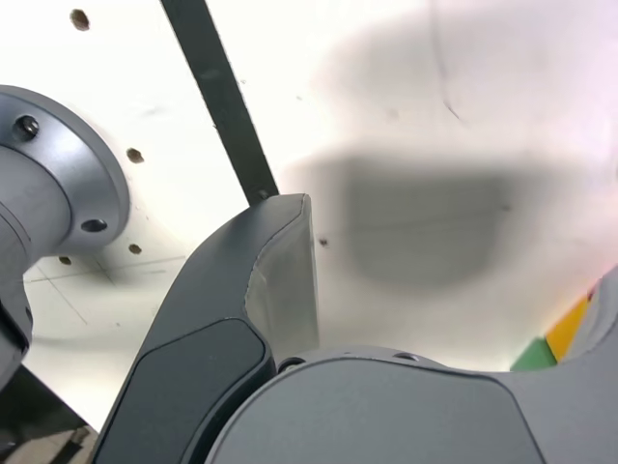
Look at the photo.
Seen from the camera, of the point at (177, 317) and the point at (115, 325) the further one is the point at (115, 325).
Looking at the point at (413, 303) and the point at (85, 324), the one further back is the point at (85, 324).
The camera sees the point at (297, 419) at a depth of 54 millimetres.
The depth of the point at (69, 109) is 196 millimetres.
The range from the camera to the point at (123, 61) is 179 millimetres.
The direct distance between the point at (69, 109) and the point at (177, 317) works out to 174 millimetres.
